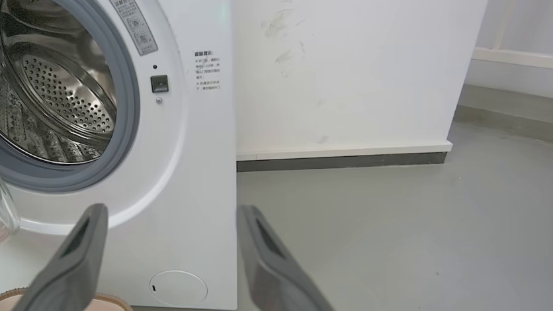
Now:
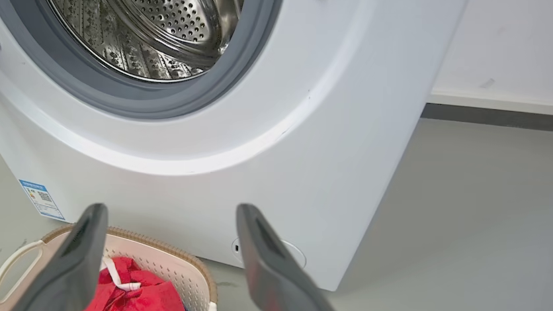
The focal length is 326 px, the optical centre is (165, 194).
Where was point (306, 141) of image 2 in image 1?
[177, 192]
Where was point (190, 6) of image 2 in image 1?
[96, 107]
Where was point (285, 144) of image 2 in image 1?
[164, 196]
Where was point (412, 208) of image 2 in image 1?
[289, 237]
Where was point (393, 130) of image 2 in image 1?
[225, 177]
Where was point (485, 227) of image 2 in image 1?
[342, 242]
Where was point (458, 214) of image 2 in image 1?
[322, 236]
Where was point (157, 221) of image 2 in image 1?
hidden
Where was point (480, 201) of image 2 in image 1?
[336, 224]
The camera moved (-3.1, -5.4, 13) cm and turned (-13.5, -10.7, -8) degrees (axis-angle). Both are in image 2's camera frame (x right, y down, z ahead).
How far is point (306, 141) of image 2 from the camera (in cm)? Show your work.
In image 1: (177, 192)
Lens distortion: small
Without the rotation = (177, 192) rotated by (13.5, 10.7, 8) degrees = (246, 119)
Shift in x = 246 − 306 = -60 px
Pixels from centre = 246 − 165 = 81 px
Depth = (focal length × move right − pixels from centre × move ahead) ÷ shift = (326 × (-3.1) − 81 × 13) ÷ (-60) = (-1010.6 − 1053) ÷ (-60) = -2063.6 ÷ (-60) = 34.4 cm
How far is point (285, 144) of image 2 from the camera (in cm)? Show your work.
In image 1: (164, 196)
Lens distortion: small
Without the rotation = (164, 196) rotated by (13.5, 10.7, 8) degrees = (232, 121)
Shift in x = 232 − 285 = -53 px
Pixels from centre = 232 − 165 = 67 px
Depth = (focal length × move right − pixels from centre × move ahead) ÷ shift = (326 × (-3.1) − 67 × 13) ÷ (-53) = (-1010.6 − 871) ÷ (-53) = -1881.6 ÷ (-53) = 35.5 cm
